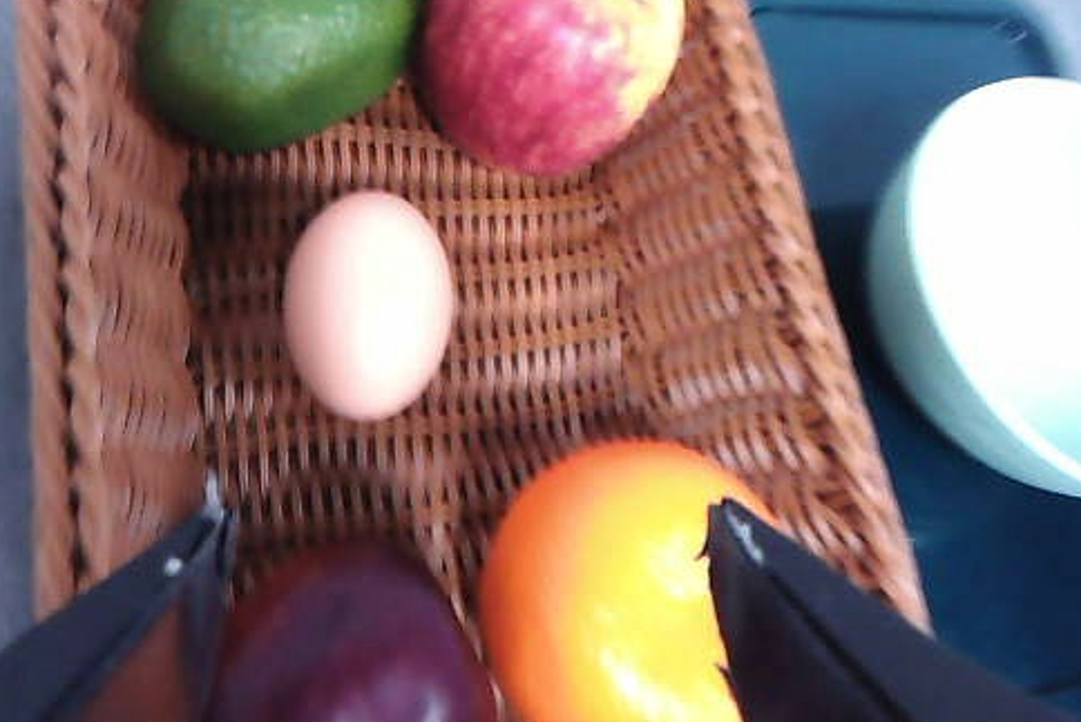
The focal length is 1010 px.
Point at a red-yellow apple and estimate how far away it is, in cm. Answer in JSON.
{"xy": [557, 5], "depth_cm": 25.8}
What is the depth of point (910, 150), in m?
0.387
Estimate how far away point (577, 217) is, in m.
0.322
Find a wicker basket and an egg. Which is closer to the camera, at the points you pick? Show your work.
Wicker basket: at (646, 300), depth: about 30.7 cm
Egg: at (369, 300), depth: about 25.1 cm
Compare the depths: 25.1 < 30.7
Answer: egg
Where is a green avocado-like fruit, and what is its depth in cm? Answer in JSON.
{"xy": [275, 34], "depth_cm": 25.1}
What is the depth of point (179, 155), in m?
0.284
